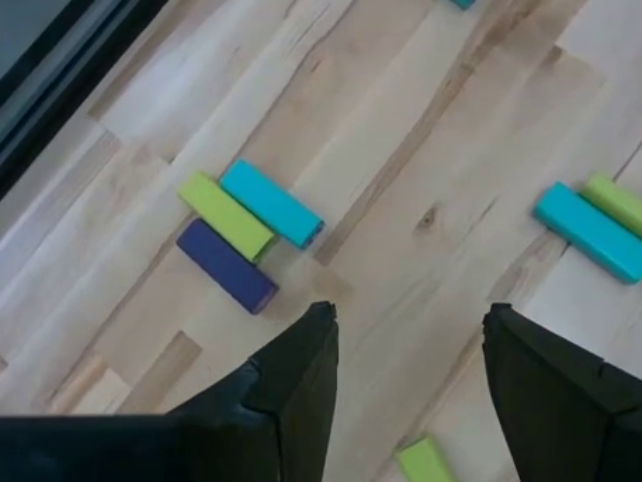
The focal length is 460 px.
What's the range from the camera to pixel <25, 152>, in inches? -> 14.9in.
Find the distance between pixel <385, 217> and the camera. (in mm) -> 310mm.
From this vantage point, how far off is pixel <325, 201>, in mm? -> 322mm.
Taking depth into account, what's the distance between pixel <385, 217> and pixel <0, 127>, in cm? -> 30.4cm.
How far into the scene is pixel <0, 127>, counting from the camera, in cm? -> 37.5cm.
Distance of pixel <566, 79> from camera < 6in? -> No.
